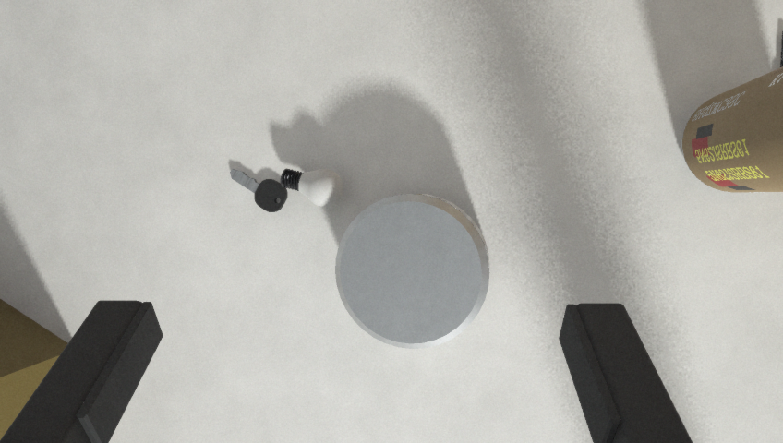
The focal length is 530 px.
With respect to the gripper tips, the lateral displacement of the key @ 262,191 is 0.076 meters left.
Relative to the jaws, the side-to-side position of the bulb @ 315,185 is 0.039 meters left.
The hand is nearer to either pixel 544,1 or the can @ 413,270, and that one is the can @ 413,270.
